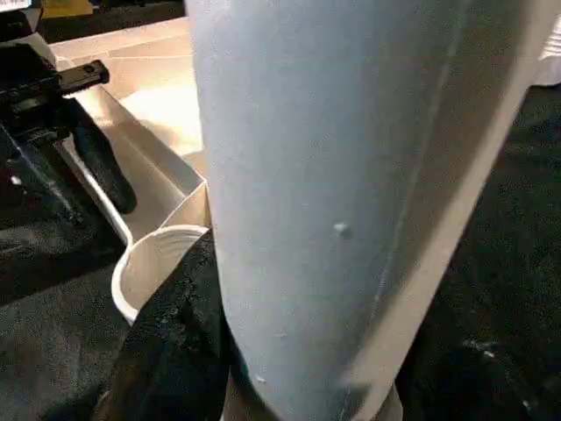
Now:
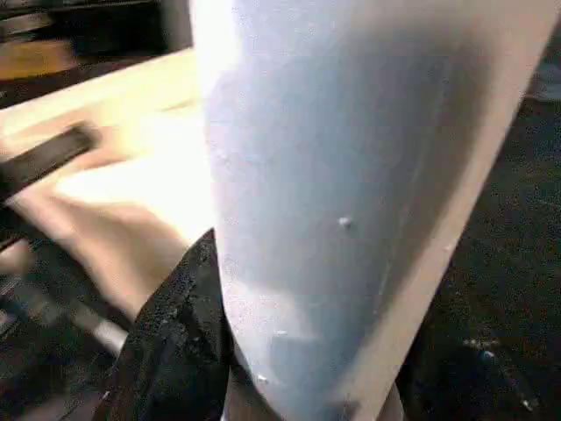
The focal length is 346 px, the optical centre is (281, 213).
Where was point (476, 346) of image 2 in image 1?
on the gripper
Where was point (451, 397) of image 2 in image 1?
on the gripper
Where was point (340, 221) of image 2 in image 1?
moved
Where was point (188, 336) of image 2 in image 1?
on the gripper
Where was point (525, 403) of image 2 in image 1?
on the gripper
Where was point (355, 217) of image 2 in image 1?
moved
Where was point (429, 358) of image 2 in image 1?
on the gripper
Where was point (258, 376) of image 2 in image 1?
moved
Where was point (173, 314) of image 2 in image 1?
on the gripper
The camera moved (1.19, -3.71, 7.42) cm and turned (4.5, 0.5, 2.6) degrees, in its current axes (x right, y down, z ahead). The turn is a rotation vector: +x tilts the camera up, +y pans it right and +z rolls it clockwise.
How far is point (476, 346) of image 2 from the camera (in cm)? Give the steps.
Same point in image 1: it moves with the camera, so can't triangulate
Depth ≈ 6.1 cm
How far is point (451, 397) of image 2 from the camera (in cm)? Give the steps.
Same point in image 1: it moves with the camera, so can't triangulate
Depth ≈ 6.6 cm
